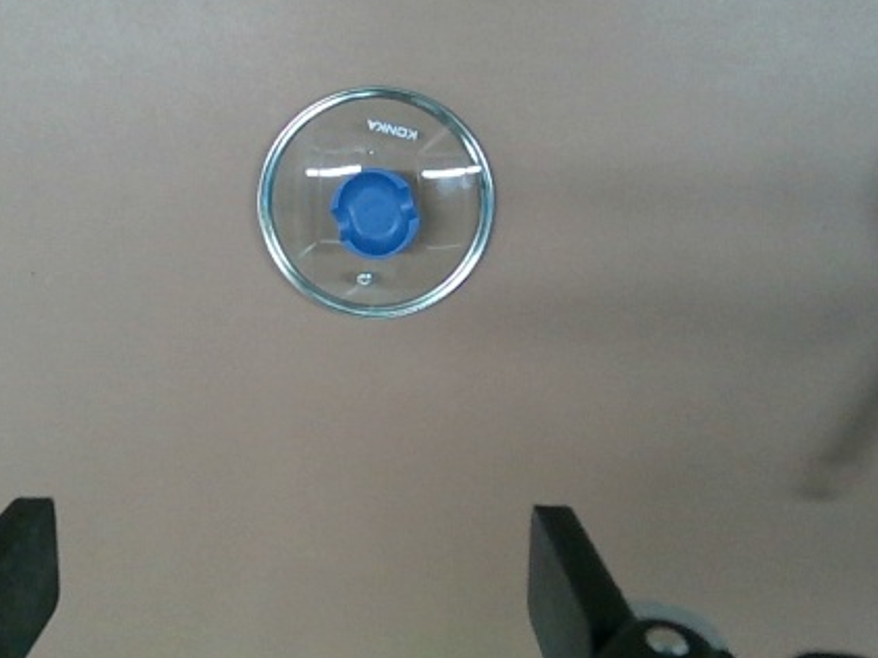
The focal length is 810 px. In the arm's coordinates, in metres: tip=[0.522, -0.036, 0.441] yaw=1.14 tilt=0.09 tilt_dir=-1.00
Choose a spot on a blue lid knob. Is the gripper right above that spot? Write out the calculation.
Blue lid knob: at (372, 208)
Where the gripper would land: (356, 246)
Gap right in the image ~ 0.011 m
Gap up in the image ~ 0.026 m
Image right, in the arm's axes = (cos(yaw), sin(yaw)) = (cos(1.14), sin(1.14)) = (0.418, 0.909)
Image up, in the arm's axes = (-sin(yaw), cos(yaw)) = (-0.909, 0.418)
Move = gap right * image right + gap up * image up = 0.011 * (0.418, 0.909) + 0.026 * (-0.909, 0.418) = (-0.019, 0.021) m
Target = tip + move = (0.522, -0.036) + (-0.019, 0.021) = (0.503, -0.015) m
Length of the move = sqrt((-0.019)**2 + 0.021**2) = 0.028 m
Lined up (within 0.02 m)? 0.028 >= 0.02, so no
